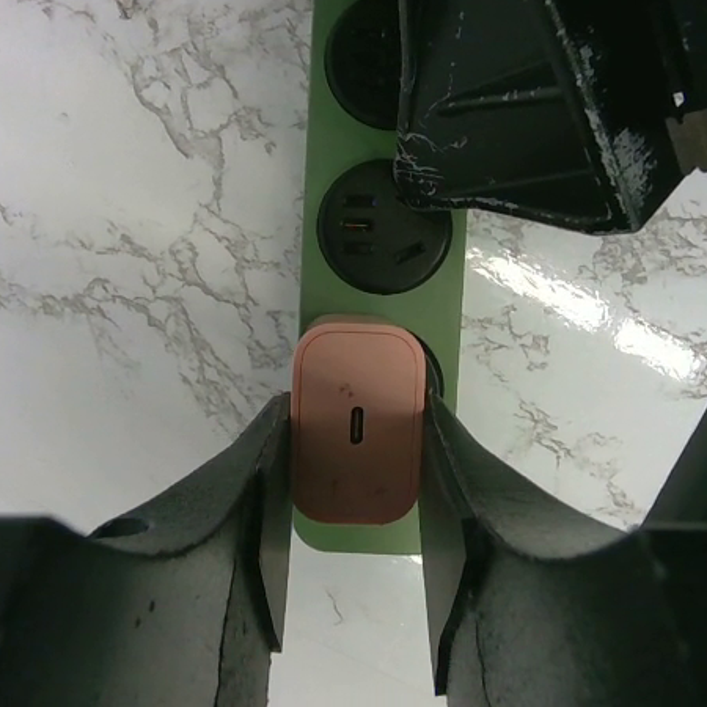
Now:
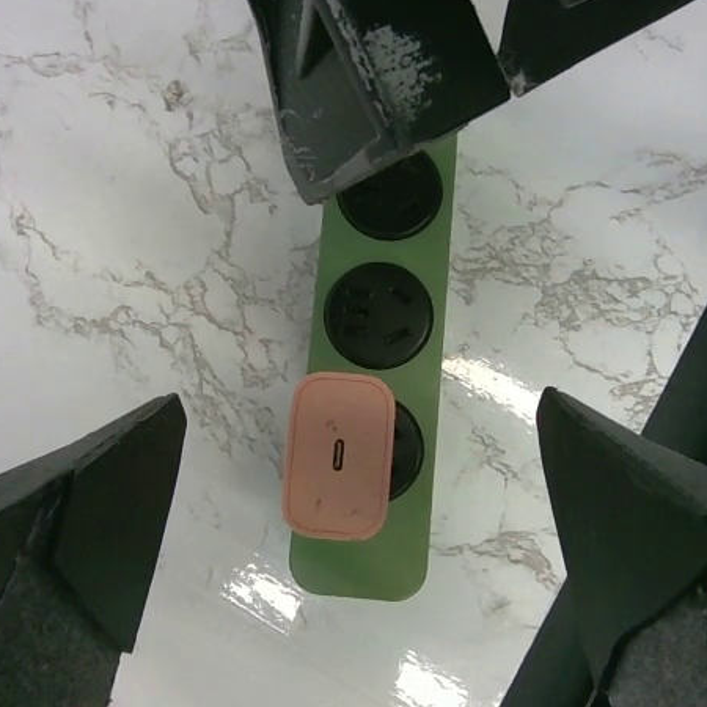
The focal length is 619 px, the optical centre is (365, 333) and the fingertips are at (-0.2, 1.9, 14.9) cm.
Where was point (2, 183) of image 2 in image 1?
out of view
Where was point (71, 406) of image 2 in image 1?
[53, 400]
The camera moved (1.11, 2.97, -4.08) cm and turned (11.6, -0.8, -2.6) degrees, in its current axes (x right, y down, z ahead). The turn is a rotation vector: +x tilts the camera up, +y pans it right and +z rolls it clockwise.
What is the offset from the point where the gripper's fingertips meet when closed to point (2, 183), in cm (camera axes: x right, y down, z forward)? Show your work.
Match in image 1: out of view, so can't triangulate
Depth by eye ≈ 24.6 cm
Right of the camera ≈ -14.6 cm
Down from the camera ≈ -6.1 cm
From the fingertips = (right, down, depth) − fingertips = (-14.6, -6.1, 24.6) − (-0.2, 1.9, 14.9) = (-14.4, -8.0, 9.7) cm
Would the fingertips close on that exact spot? no
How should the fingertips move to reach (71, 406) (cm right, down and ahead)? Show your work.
Match in image 1: (53, 400)
Lens distortion: small
With the camera's turn undone = (53, 400) rotated by (-11.6, 0.8, 2.6) degrees = (45, 516)
Parallax in y = 516 − 406 = 110 px
Pixels from centre = 516 − 333 = 183 px
Depth = (focal length × move down − pixels from centre × move ahead) / parallax = (619 × 2.97 − 183 × (-4.08)) / 110 = (1838.43 − (-746.64)) / 110 = 2585.07 / 110 = 23.5 cm
Right of the camera = (x − centre x) × depth / focal length = (71 − 365) × 23.5 / 619 = -11.2 cm
Down from the camera = (y − centre y) × depth / focal length = (406 − 333) × 23.5 / 619 = 2.8 cm
From the fingertips = (right, down, depth) − fingertips = (-11.2, 2.8, 23.5) − (-0.2, 1.9, 14.9) = (-11.0, 0.9, 8.6) cm
Would the fingertips close on that exact spot? no
